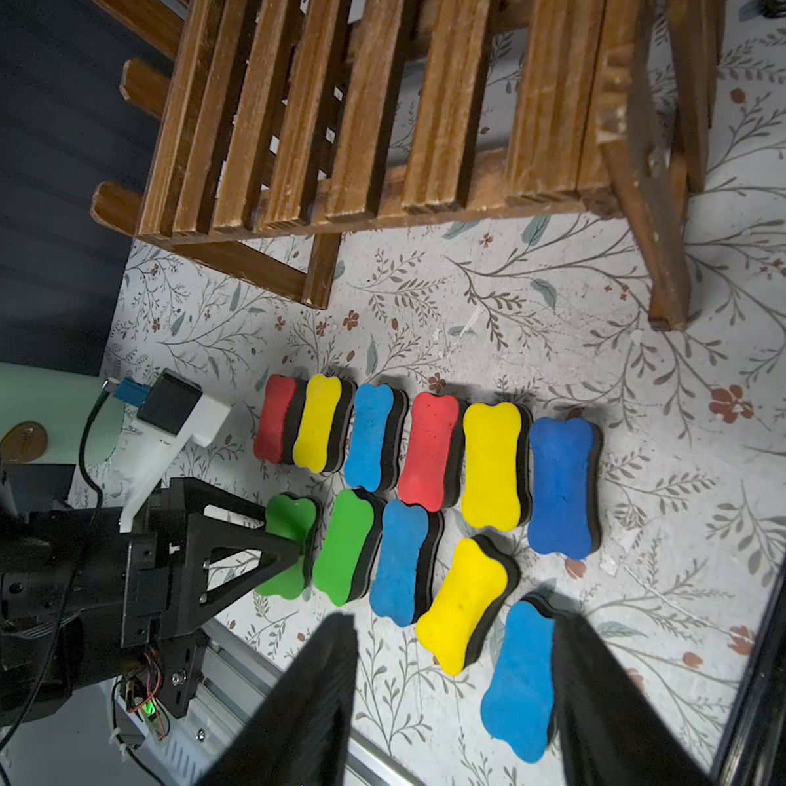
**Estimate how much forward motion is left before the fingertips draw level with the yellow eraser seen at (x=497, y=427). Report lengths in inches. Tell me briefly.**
6.7 inches along the approach axis.

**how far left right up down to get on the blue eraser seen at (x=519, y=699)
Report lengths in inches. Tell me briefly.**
I'd say 1.3 inches right and 6.4 inches down.

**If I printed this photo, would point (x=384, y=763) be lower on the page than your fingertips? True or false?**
True.

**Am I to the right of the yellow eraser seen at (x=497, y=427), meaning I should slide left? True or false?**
false

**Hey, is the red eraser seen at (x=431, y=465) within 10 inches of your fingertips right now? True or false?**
true

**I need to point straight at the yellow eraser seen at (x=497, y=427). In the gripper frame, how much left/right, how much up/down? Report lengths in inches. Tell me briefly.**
Move the gripper 0.9 inches right and 2.2 inches down.

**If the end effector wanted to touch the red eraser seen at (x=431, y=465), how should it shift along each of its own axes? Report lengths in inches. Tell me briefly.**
You'd move 0.8 inches left, 3.4 inches down and 6.9 inches forward.

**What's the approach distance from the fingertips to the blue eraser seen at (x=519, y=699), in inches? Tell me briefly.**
Around 3.2 inches forward.

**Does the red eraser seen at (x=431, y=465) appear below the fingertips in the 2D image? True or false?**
False.

